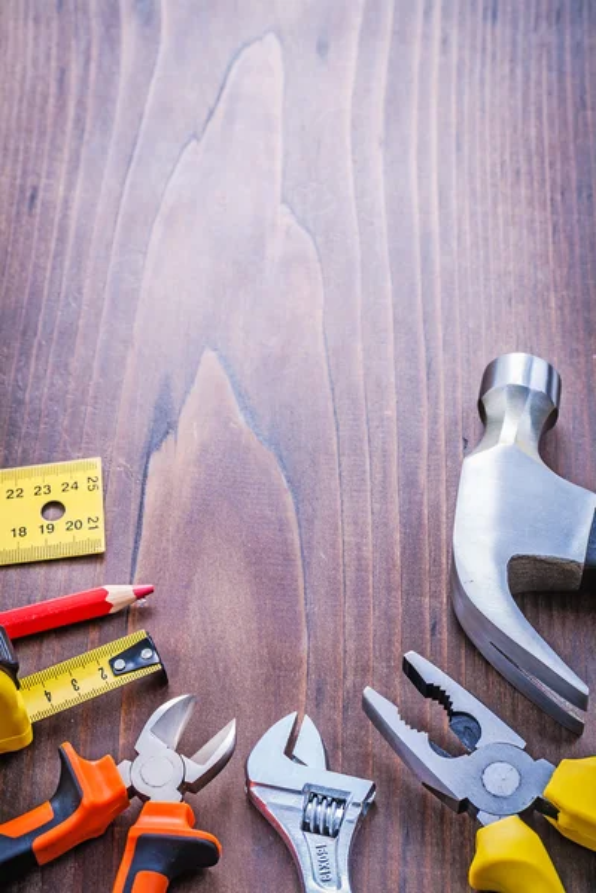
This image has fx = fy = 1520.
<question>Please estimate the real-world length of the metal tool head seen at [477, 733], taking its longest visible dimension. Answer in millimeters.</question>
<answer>70 mm.</answer>
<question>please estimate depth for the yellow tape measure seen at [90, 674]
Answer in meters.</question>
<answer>0.566 m.</answer>
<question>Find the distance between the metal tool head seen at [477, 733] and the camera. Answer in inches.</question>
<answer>21.0 in.</answer>
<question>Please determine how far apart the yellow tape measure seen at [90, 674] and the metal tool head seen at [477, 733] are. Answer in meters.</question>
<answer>0.145 m.</answer>
